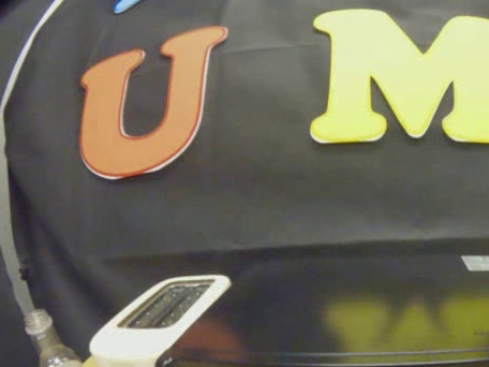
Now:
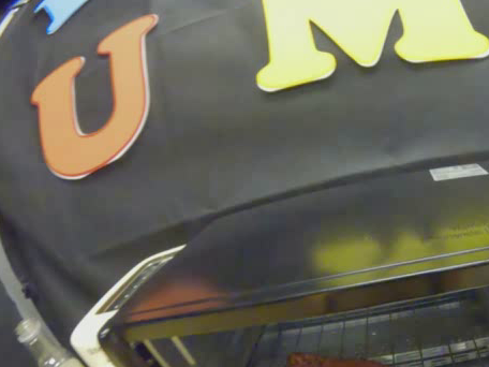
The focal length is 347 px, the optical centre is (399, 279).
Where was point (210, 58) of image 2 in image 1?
[270, 92]
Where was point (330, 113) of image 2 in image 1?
[371, 175]
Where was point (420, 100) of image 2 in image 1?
[455, 179]
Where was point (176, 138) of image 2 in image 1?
[219, 167]
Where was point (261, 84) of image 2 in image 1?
[313, 133]
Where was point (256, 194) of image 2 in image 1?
[286, 240]
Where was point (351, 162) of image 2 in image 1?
[381, 227]
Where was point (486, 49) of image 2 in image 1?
out of view
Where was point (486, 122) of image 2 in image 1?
out of view
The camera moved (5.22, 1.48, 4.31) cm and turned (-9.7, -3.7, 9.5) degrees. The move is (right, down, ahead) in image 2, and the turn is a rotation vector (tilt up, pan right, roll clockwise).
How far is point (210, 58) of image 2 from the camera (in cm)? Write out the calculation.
In image 1: (270, 92)
Lens distortion: too large to triangulate
Depth ≈ 36.0 cm
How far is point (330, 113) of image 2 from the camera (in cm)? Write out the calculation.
In image 1: (371, 175)
Lens distortion: too large to triangulate
Depth ≈ 43.4 cm
